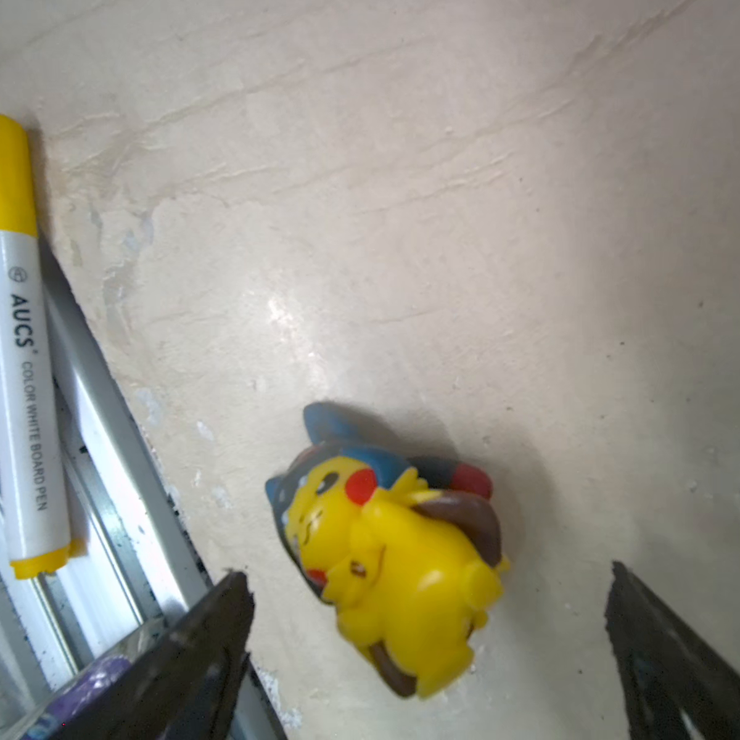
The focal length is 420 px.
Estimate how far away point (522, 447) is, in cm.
12.4
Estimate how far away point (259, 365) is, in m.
0.134
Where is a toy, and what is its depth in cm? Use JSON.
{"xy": [393, 546], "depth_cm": 8.9}
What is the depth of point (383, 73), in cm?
12.9
